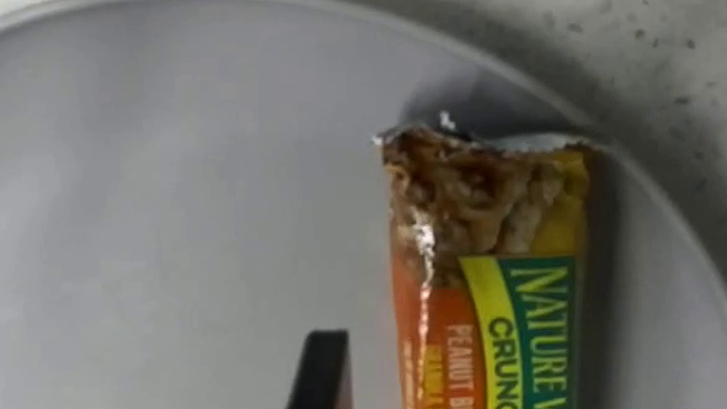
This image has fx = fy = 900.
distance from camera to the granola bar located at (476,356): 19.7 centimeters
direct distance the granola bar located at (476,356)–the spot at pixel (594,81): 6.8 centimeters
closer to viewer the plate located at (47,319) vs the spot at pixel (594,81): the spot at pixel (594,81)
